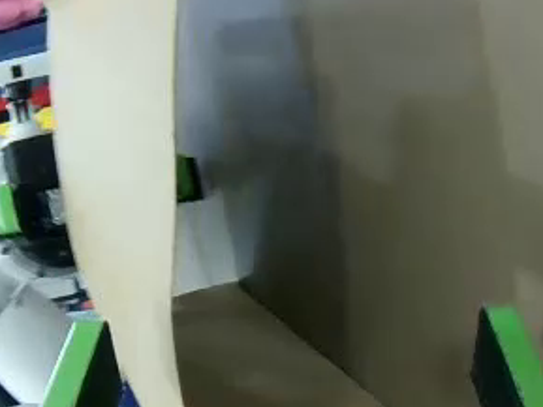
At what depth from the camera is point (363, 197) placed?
234 millimetres

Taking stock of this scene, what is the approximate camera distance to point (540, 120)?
0.469 feet

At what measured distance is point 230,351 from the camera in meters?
0.312

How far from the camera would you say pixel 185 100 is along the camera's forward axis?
42.7 cm

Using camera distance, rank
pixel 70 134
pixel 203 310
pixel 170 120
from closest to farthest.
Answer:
pixel 170 120
pixel 70 134
pixel 203 310

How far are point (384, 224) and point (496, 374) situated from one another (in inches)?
4.01

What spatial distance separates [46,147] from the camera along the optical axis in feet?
1.381

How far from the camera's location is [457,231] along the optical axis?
0.608 feet

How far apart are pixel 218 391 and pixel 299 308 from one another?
0.064 m

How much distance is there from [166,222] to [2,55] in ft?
5.316

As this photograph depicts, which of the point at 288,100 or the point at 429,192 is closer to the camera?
the point at 429,192

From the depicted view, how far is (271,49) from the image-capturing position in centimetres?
27.7

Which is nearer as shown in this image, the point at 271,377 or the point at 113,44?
the point at 113,44

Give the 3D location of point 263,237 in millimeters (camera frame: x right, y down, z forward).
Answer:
(-4, 17, 344)

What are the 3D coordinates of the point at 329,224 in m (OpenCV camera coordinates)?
(0.023, 0.008, 0.264)

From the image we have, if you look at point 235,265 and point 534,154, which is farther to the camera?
point 235,265

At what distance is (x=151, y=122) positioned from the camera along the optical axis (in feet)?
0.532

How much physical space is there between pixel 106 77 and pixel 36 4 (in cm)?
169.9

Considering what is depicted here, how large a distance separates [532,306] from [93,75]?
0.547ft

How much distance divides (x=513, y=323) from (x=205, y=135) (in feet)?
0.937

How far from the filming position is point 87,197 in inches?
11.50

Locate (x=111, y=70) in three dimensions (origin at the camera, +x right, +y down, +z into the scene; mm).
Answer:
(-50, -41, 204)

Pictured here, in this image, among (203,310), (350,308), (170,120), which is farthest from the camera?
(203,310)
